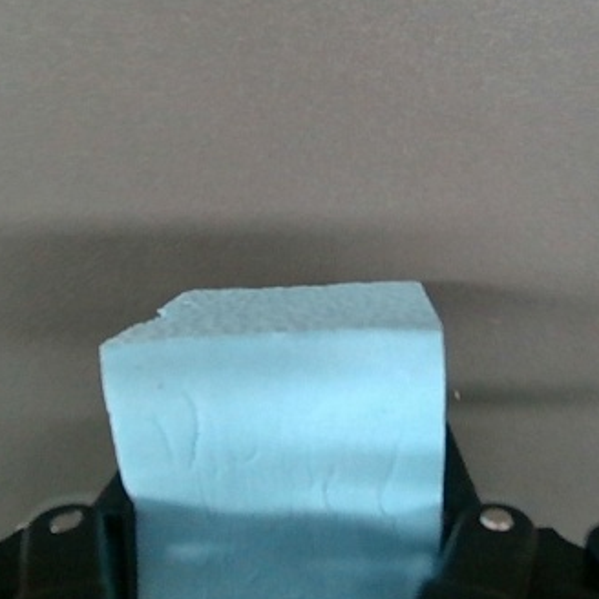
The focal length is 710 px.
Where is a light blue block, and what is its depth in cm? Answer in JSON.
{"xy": [276, 413], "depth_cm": 13.3}
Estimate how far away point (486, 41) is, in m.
0.169
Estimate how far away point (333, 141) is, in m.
0.175
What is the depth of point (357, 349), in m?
0.133
